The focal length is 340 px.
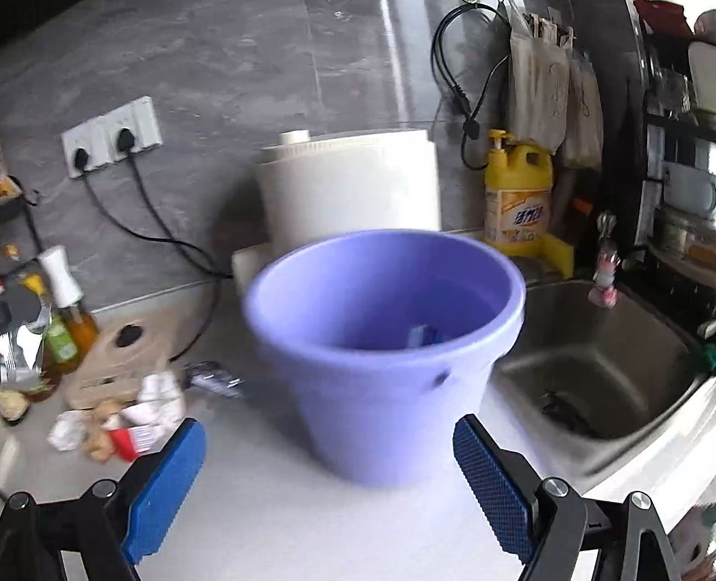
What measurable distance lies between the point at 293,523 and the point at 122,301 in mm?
516

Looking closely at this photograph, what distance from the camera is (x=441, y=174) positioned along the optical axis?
576 millimetres

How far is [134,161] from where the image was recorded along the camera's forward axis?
434mm

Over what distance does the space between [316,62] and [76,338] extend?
0.612 m

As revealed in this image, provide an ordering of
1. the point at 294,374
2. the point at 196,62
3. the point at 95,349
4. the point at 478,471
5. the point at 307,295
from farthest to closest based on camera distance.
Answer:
the point at 95,349
the point at 196,62
the point at 307,295
the point at 294,374
the point at 478,471

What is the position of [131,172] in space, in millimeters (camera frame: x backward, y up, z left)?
(-440, 201, 356)

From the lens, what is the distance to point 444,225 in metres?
0.620

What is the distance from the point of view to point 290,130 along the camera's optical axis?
488 millimetres

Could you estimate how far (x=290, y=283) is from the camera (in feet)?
0.930

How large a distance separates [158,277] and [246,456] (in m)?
0.387

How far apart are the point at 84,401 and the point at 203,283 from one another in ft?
0.945

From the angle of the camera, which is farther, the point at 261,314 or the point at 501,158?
the point at 501,158

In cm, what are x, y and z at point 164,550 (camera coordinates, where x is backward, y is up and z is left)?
(-19.5, -22.2, 16.4)

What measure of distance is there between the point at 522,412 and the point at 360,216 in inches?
10.15

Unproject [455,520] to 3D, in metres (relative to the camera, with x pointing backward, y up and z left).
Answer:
(-0.221, -0.181, -0.083)

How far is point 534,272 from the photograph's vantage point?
552 mm

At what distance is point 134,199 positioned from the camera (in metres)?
0.460

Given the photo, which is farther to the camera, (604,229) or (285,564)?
(604,229)

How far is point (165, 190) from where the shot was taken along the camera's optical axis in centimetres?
47.1

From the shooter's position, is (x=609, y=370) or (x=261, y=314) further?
(x=609, y=370)

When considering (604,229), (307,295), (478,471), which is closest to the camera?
(478,471)

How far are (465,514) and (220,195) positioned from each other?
53.4 cm

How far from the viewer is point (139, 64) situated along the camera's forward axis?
365 mm
